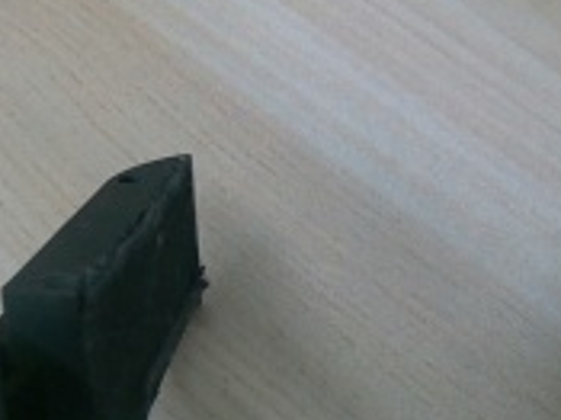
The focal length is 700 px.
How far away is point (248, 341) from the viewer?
4.17 inches

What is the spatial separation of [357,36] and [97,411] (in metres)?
0.085

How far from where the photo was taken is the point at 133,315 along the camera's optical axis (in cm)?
7.5

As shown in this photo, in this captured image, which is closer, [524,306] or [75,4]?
[524,306]

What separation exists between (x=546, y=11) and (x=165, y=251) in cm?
8.9

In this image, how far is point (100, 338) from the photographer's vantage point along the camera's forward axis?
0.221 ft

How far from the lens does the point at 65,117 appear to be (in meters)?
0.127

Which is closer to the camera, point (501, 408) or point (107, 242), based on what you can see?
point (107, 242)

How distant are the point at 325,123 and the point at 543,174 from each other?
0.125 ft

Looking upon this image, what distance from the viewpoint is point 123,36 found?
0.134 meters

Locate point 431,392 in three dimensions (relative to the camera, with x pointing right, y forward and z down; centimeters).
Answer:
(2.2, 9.9, 2.6)

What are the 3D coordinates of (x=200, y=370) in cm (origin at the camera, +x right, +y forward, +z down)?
(-1.1, 10.5, 2.3)

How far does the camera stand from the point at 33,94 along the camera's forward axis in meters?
0.130

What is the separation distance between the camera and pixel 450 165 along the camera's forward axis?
115 millimetres

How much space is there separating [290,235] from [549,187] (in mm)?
43

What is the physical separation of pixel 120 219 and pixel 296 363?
0.127ft

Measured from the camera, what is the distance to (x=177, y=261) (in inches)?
3.43

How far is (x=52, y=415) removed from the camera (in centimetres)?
6.8

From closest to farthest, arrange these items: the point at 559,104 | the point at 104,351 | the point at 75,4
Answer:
the point at 104,351 < the point at 559,104 < the point at 75,4

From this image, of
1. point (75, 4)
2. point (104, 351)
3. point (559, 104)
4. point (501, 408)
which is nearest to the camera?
point (104, 351)

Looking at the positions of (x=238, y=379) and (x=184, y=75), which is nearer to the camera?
(x=238, y=379)

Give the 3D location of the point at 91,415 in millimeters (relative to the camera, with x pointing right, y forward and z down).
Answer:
(-17, 68, 19)
